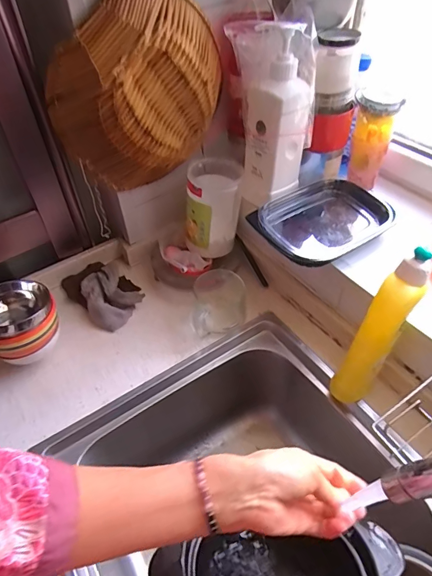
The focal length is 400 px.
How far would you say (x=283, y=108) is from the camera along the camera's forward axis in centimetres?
59.0

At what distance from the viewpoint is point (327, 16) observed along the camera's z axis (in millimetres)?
587

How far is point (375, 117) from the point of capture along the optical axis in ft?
2.16

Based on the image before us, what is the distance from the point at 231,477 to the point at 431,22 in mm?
858

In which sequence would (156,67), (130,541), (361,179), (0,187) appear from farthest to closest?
(0,187)
(361,179)
(156,67)
(130,541)

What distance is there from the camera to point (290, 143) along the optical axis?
0.64 meters

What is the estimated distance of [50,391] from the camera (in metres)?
0.64

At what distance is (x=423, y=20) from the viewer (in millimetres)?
735

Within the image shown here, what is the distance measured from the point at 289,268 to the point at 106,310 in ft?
1.14

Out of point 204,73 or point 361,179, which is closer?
point 204,73

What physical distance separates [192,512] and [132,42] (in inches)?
22.00

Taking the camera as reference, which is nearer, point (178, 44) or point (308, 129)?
point (178, 44)

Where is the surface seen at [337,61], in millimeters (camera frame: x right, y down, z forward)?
(192, -360, 625)

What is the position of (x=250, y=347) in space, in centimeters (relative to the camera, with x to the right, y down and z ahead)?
(5.9, 10.1, 69.6)

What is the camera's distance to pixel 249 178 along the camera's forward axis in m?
0.71

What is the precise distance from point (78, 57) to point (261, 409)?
639 mm

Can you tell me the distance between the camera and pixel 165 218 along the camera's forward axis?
82.5 centimetres

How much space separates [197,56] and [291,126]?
0.18 meters

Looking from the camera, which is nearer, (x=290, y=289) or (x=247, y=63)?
(x=247, y=63)

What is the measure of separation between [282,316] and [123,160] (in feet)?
1.33

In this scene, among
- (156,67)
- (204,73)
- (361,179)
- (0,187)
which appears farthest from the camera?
(0,187)

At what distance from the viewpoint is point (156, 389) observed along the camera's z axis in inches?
25.07

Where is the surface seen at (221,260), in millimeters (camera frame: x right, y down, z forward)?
(10, -54, 773)
